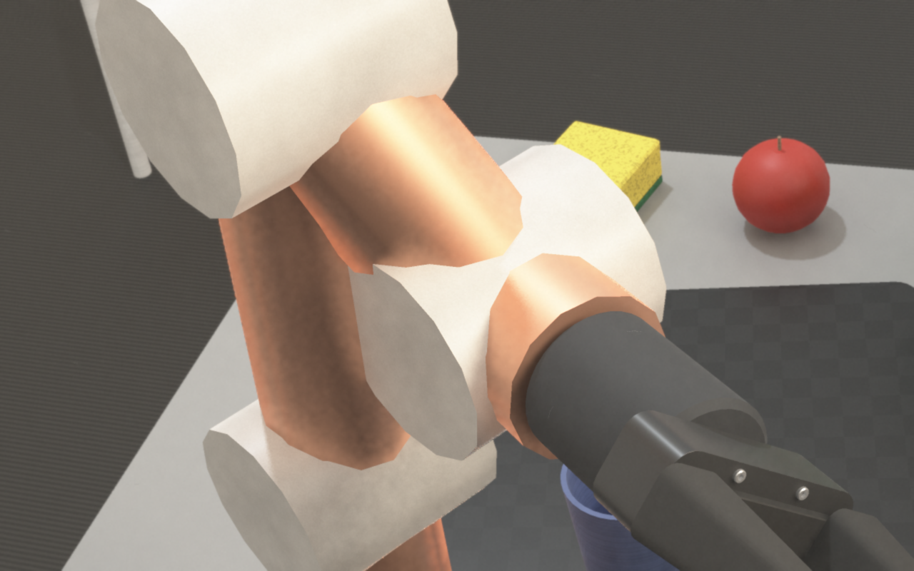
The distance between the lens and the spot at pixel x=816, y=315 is 3.9 feet.
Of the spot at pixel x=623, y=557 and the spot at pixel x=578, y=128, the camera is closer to the spot at pixel x=623, y=557.
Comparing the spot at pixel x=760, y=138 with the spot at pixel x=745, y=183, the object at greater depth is the spot at pixel x=760, y=138.
